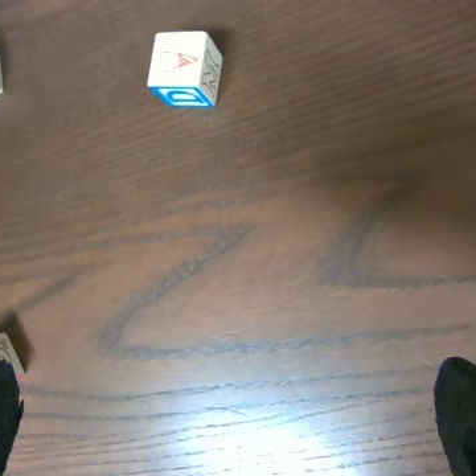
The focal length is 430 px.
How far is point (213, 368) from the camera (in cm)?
23.3
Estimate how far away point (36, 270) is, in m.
0.28
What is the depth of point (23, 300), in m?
0.28
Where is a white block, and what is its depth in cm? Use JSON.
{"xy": [185, 72], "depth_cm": 22.3}
